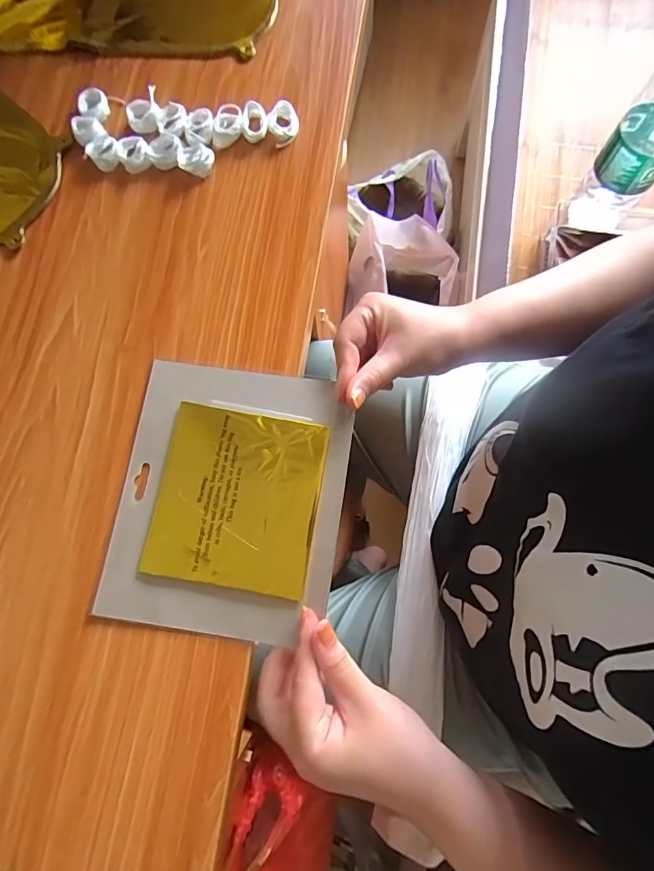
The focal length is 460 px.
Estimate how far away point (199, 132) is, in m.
0.400
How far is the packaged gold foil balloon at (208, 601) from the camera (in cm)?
33.3
